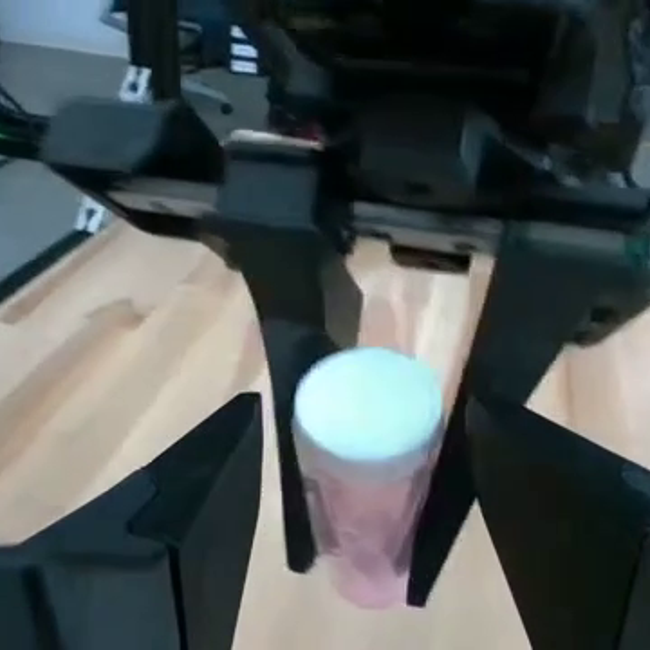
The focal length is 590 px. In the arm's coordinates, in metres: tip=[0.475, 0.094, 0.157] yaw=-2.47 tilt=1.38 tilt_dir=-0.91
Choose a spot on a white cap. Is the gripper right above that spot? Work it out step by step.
White cap: at (367, 403)
Going straight down, the gripper lands at: (377, 420)
Offset right in the image ≈ -0.001 m
Offset up in the image ≈ 0.000 m
Image right, in the arm's axes = (cos(yaw), sin(yaw)) = (cos(-2.47), sin(-2.47)) = (-0.783, -0.622)
Image up, in the arm's axes = (-sin(yaw), cos(yaw)) = (0.622, -0.783)
Move = offset right × image right + offset up × image up = -0.001 × (-0.783, -0.622) + 0.000 × (0.622, -0.783) = (0.001, 0.001) m
Target = tip + move = (0.475, 0.094) + (0.001, 0.001) = (0.476, 0.095) m
Length of the move = √(0.001² + 0.001²) = 0.001 m
Lined up (within 0.02 m)? 0.001 < 0.02, so yes
